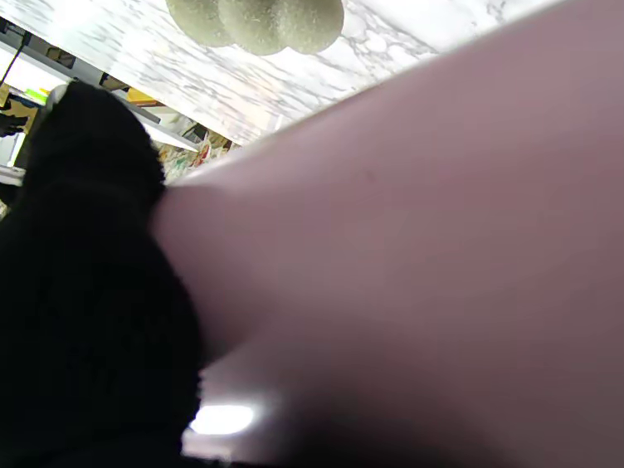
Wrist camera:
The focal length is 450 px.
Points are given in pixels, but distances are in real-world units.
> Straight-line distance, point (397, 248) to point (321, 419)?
28 millimetres
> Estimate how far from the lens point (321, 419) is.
That's 66 millimetres.
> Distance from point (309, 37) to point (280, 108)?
353 millimetres
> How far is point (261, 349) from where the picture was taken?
I'd say 67 millimetres.
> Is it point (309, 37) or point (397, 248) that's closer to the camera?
point (397, 248)
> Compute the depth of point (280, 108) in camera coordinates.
568 millimetres from the camera.
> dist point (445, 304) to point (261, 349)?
28 millimetres
